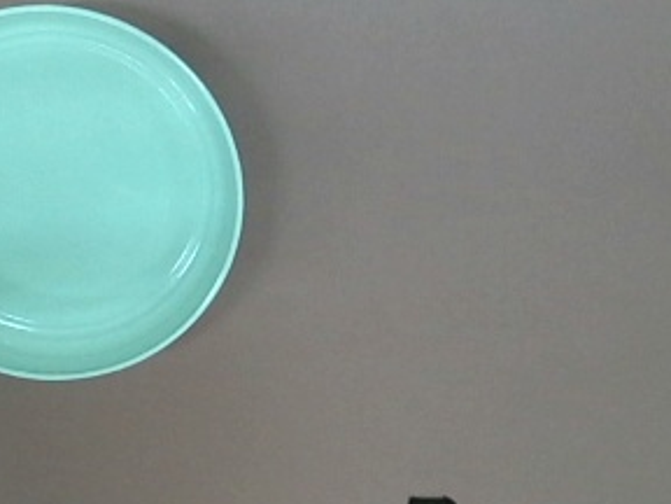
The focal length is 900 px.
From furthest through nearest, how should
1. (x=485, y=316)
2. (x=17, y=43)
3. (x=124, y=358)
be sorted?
(x=485, y=316)
(x=124, y=358)
(x=17, y=43)

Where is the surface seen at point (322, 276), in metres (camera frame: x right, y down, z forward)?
(-0.008, 0.013, 0.504)

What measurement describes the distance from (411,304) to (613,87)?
157 millimetres

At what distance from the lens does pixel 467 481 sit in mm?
558

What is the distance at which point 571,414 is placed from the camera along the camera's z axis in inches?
21.78

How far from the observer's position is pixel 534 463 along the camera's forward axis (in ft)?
1.84

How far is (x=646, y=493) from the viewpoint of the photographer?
578 millimetres

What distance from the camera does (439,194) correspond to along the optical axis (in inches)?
19.64

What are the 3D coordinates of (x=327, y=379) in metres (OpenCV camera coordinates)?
(-0.006, 0.072, 0.524)

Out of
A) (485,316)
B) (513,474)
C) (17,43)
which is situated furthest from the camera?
(513,474)

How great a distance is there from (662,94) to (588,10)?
62 mm

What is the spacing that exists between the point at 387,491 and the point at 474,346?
0.10 metres

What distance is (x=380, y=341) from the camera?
1.711 ft

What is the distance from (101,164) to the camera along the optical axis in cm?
46.3

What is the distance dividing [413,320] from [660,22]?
0.20 m

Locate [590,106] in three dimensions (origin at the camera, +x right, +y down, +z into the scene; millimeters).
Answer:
(133, -78, 495)

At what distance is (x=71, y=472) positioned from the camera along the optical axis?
52.0 cm

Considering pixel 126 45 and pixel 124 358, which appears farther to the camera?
pixel 124 358

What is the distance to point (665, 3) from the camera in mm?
484

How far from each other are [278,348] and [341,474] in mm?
89

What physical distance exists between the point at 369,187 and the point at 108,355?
0.549 ft

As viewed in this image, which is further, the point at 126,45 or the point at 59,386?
the point at 59,386

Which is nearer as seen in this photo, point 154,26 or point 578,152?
point 154,26
